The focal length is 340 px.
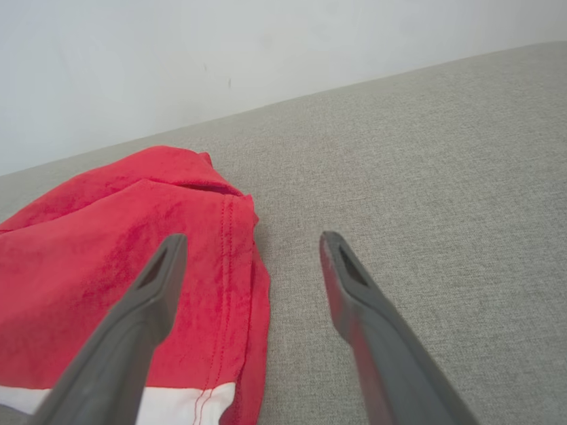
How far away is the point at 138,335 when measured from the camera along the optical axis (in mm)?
72

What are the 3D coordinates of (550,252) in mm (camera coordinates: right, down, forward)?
(150, 22, 188)

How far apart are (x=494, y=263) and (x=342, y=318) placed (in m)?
0.147

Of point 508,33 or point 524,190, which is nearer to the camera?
point 524,190

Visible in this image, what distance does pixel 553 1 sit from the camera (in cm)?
52.0

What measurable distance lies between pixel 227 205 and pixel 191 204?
22 mm

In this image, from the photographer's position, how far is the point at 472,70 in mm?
384

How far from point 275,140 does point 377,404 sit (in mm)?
305

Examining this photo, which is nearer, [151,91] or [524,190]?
[524,190]

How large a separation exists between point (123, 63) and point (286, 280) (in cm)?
56.7

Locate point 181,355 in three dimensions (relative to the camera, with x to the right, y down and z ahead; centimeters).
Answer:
(-5.7, 8.1, 18.1)

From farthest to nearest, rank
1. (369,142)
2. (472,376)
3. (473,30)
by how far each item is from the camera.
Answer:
(473,30)
(369,142)
(472,376)

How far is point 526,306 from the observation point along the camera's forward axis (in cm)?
17.0

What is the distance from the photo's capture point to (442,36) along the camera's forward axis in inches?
21.86

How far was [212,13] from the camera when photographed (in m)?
0.545

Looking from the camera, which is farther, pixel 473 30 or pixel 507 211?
pixel 473 30

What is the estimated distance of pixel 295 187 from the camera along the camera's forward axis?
27.6 cm

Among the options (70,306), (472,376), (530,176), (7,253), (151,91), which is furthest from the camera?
(151,91)

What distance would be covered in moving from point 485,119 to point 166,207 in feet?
0.886

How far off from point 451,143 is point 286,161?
13.7cm

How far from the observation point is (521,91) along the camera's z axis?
321 mm

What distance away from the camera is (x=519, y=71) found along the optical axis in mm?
356

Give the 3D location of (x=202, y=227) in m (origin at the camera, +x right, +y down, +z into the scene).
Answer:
(-0.048, 0.009, 0.197)
